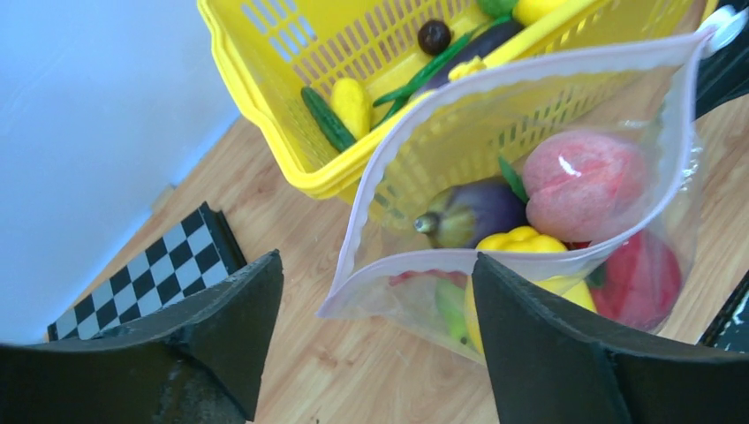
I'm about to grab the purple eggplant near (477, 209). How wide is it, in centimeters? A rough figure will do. Approximately 4 centimeters.
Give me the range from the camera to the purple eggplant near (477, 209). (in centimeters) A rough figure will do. Approximately 25 centimeters.
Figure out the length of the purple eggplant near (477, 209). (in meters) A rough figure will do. Approximately 0.07 meters.
